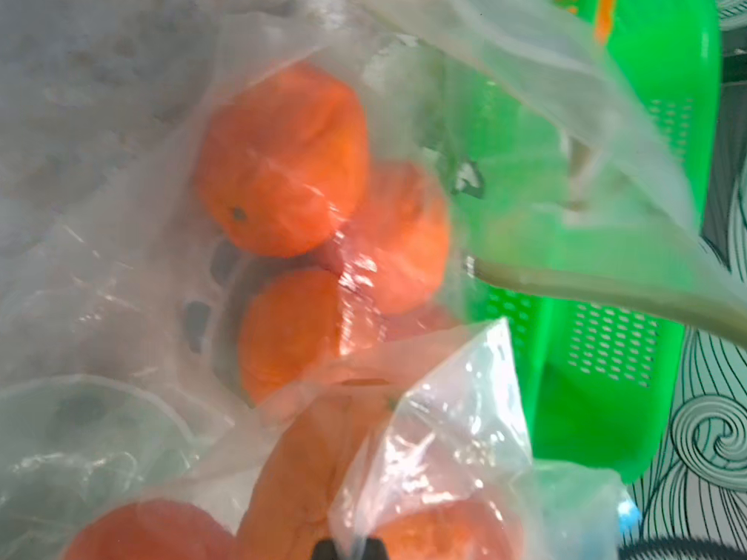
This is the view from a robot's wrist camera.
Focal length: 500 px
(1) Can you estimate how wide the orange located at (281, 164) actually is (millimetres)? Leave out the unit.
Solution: 74
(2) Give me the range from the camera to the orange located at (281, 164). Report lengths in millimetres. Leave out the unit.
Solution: 187
